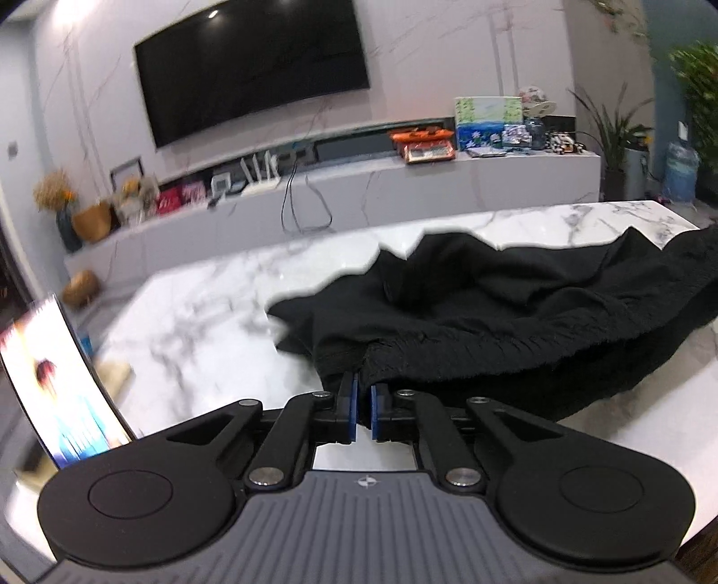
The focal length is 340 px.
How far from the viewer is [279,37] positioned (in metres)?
1.165

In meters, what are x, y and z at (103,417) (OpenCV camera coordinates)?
(-0.183, 0.081, 0.172)

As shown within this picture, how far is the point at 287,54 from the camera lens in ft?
4.008

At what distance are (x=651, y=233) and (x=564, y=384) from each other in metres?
0.499

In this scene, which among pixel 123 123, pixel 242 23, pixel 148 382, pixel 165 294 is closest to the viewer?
pixel 148 382

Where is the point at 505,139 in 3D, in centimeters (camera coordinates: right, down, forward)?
(68.3, -78.7, 141.5)

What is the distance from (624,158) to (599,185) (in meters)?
0.285

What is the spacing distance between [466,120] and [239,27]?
1.213m

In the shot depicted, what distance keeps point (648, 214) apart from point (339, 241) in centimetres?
62.5

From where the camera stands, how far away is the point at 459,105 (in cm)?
141.8

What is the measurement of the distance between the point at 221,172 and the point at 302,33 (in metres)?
0.848

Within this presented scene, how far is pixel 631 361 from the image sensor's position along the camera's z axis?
0.162 meters

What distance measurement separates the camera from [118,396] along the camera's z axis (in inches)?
12.58

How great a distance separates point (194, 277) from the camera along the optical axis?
0.557 metres

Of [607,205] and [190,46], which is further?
[190,46]

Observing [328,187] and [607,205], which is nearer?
[607,205]

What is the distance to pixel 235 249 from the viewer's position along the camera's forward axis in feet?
5.245

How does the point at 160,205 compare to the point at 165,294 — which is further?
the point at 160,205

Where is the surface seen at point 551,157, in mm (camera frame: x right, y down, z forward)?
(887, -678, 1325)

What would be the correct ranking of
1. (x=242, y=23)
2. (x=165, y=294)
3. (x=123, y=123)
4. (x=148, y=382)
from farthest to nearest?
(x=123, y=123) > (x=242, y=23) > (x=165, y=294) > (x=148, y=382)

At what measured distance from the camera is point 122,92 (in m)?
1.278

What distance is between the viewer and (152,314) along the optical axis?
1.551 feet

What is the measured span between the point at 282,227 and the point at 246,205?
0.205 meters
